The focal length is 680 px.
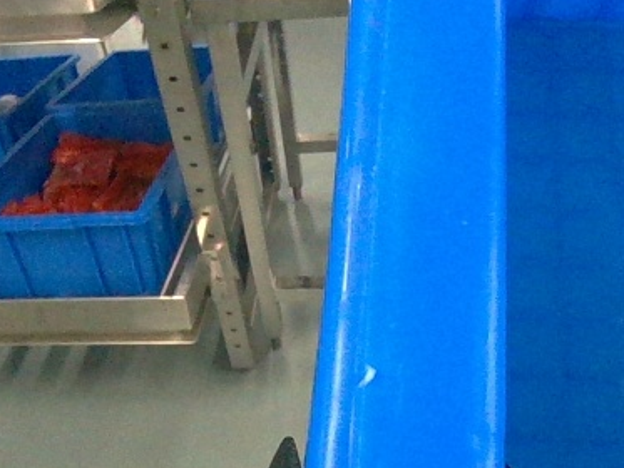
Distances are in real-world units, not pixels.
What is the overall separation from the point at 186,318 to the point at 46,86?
798 millimetres

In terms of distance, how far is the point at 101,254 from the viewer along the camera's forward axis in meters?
1.10

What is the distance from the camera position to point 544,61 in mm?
271

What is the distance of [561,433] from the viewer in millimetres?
218

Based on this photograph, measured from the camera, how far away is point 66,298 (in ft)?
3.72

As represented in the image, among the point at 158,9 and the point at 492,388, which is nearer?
the point at 492,388

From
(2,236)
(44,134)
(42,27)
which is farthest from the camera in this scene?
(44,134)

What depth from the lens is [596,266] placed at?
0.785 feet

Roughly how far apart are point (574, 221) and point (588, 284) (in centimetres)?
2.5

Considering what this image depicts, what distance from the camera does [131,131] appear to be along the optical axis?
1437 mm

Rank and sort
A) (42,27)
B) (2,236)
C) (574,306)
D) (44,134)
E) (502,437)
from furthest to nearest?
(44,134) → (2,236) → (42,27) → (574,306) → (502,437)

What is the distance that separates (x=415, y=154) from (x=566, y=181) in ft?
0.63

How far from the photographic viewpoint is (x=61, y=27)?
854 mm

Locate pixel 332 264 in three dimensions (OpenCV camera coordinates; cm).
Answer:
(0.2, 0.4, 8.1)

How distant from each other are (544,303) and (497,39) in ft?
0.55

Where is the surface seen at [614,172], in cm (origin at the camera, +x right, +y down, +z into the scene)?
(11.4, -2.3, 25.4)

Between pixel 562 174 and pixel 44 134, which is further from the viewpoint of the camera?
pixel 44 134

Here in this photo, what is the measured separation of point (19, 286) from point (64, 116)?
45.4 cm

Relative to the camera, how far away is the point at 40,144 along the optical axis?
1.40m

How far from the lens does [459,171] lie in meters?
0.08

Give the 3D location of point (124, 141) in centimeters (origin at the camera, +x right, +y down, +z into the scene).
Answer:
(-38.9, -19.1, 143.4)

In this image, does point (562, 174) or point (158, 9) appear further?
point (158, 9)

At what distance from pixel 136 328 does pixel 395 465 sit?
1.13m
